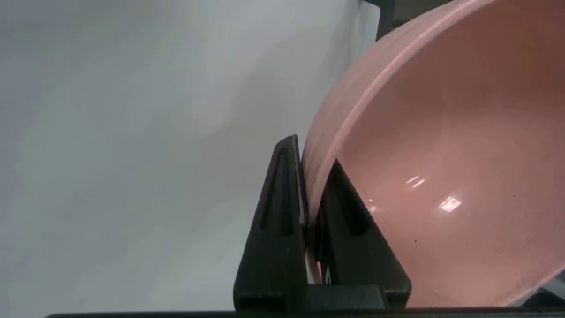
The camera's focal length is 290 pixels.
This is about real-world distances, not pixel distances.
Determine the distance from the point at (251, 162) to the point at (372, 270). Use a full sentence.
In the real scene, the point at (251, 162) and the point at (372, 270) are separated by 0.152 m, point to point.
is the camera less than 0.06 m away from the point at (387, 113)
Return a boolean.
False
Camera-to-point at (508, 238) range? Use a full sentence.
The camera sees the point at (508, 238) at a depth of 0.145 m.
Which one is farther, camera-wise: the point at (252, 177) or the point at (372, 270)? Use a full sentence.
For the point at (252, 177) versus the point at (372, 270), the deeper object is the point at (252, 177).
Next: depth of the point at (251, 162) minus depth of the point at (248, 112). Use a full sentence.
The camera's distance to the point at (251, 162) is greater than its distance to the point at (248, 112) by 0.033 m.
